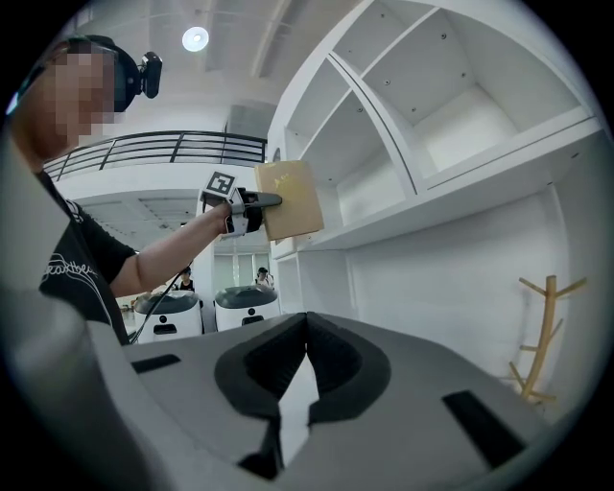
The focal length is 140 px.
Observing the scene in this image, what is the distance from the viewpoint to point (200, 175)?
162.8 cm

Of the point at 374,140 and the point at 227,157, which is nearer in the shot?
the point at 374,140

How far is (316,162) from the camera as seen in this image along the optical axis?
1.638 feet

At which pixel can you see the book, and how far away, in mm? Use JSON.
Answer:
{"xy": [288, 198], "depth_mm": 391}

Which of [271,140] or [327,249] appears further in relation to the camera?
[271,140]

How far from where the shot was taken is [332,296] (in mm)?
526

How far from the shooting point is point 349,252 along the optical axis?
60.0 centimetres

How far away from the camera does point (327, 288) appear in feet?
1.723

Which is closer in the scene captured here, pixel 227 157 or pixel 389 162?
pixel 389 162

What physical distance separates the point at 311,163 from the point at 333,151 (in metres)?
0.093

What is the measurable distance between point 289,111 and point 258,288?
1843 mm

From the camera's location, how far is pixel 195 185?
5.204ft

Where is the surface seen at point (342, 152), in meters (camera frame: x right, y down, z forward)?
(0.123, -0.320, 0.456)

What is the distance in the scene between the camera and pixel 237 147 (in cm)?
223.6

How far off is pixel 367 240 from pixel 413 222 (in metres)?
0.177

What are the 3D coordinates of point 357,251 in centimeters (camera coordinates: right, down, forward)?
(20.5, 3.4, 57.3)

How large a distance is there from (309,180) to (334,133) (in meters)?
0.167

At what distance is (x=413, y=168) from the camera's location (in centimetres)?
16.4
